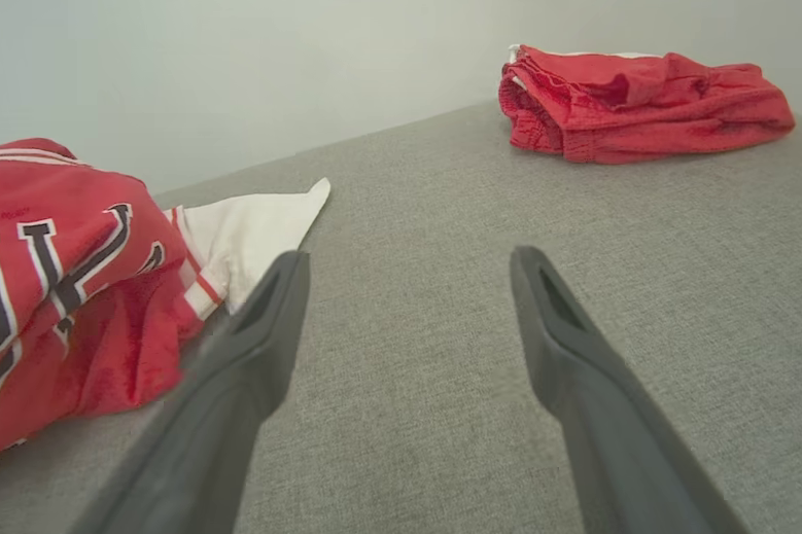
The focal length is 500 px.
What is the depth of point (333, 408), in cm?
20.9
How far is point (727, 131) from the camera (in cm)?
31.1
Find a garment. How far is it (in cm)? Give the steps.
Pixel: (598, 107)
Opposite edges: (500, 101), (792, 117)
Apparent size = √((792 - 500)² + (117 - 101)²) = 292 px
Real size ≈ 18.7 cm
Depth = focal length · real size / apparent size = 500 · 18.7 / 292 = 32.0 cm
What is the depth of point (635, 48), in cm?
65.1
